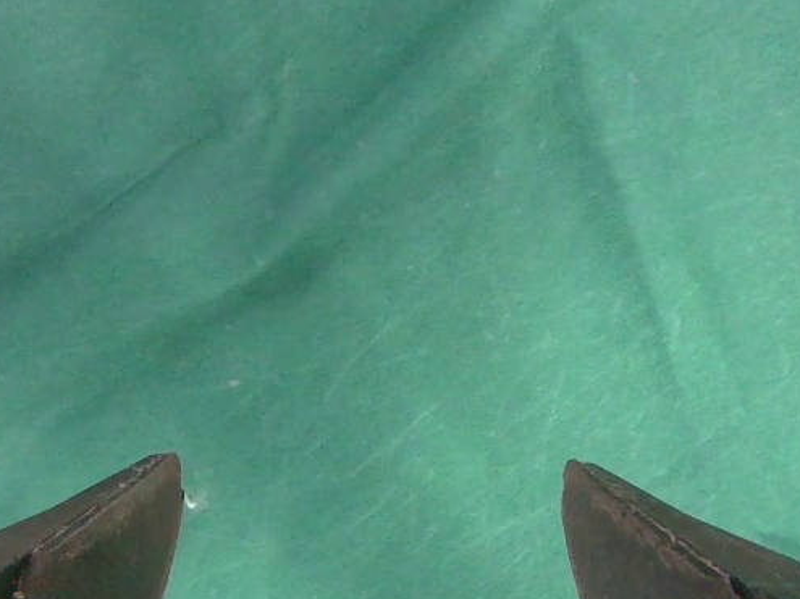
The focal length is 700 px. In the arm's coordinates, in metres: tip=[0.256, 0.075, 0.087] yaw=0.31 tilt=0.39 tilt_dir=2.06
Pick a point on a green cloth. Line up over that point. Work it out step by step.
Green cloth: pixel (383, 251)
Where the gripper would land: (389, 334)
Gap right in the image ≈ -0.002 m
Gap up in the image ≈ 0.027 m
Image right, in the arm's axes = (cos(yaw), sin(yaw)) = (cos(0.31), sin(0.31)) = (0.952, 0.305)
Image up, in the arm's axes = (-sin(yaw), cos(yaw)) = (-0.305, 0.952)
Move = gap right × image right + gap up × image up = -0.002 × (0.952, 0.305) + 0.027 × (-0.305, 0.952) = (-0.010, 0.025) m
New position = tip + move = (0.256, 0.075) + (-0.010, 0.025) = (0.246, 0.100) m
Distance to move = √((-0.010)² + 0.025²) = 0.027 m
Lined up before the move (within 0.02 m)? 0.027 ≥ 0.02, so no
